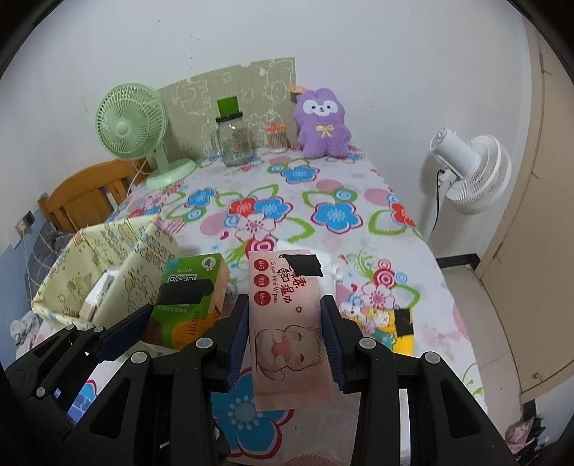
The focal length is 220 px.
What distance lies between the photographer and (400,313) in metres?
0.180

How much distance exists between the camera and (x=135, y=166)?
0.627 meters

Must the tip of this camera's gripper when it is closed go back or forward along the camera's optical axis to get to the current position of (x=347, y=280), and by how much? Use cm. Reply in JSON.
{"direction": "forward", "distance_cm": 12.0}

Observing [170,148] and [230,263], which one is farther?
[170,148]

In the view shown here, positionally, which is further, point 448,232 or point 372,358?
point 448,232

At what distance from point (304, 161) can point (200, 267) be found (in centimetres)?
45.2

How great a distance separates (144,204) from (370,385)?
598mm

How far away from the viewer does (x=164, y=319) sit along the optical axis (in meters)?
0.119

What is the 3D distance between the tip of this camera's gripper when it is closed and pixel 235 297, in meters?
0.136

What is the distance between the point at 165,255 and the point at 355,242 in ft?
0.802

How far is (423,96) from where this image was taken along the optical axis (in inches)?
19.34

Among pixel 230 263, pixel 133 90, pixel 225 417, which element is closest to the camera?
pixel 225 417

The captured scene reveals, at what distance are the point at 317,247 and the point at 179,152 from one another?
0.633 m

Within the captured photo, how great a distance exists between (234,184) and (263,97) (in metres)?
0.315

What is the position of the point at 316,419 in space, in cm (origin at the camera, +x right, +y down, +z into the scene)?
(2.6, 14.6, 14.2)

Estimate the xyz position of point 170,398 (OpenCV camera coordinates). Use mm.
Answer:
(-45, 60, 63)

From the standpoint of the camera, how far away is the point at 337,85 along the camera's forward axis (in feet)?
1.674

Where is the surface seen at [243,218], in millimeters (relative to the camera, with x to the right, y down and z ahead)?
(-69, -45, 362)

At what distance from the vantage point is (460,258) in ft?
3.328

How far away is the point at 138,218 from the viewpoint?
22.7cm

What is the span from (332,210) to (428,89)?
610 mm

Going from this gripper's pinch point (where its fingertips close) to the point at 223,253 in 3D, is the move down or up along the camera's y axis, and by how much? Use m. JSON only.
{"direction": "up", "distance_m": 0.025}

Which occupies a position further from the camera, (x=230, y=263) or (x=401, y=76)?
(x=401, y=76)

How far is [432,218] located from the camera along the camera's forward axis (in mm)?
659

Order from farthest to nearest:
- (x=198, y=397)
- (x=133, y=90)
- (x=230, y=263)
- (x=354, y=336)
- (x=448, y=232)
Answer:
1. (x=448, y=232)
2. (x=133, y=90)
3. (x=230, y=263)
4. (x=354, y=336)
5. (x=198, y=397)

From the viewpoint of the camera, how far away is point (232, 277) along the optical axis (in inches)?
10.76

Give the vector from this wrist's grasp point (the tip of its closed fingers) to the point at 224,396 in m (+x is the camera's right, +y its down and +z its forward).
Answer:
(-0.057, 0.103, 0.036)
